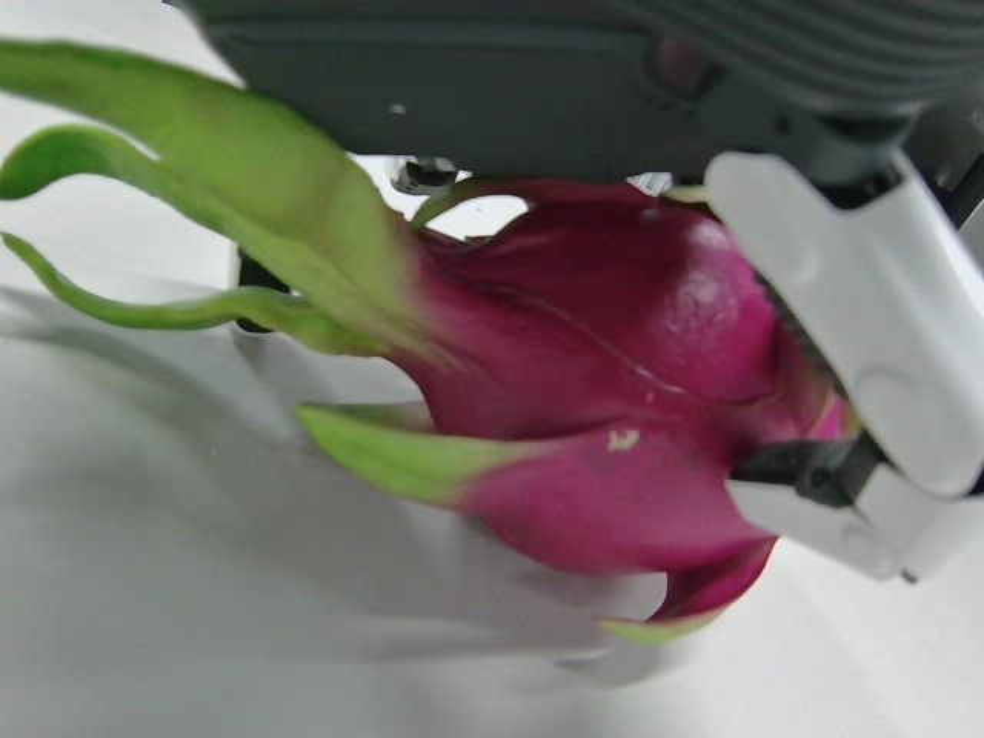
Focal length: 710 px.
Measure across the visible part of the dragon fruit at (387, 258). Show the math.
Actual size ≈ 13.2 cm
Endpoints: (31, 43), (731, 466)
Size in pixels = √((731 − 31)² + (466 − 43)²) = 818 px
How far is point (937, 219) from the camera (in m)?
0.076
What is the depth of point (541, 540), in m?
0.148
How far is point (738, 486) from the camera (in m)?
0.129
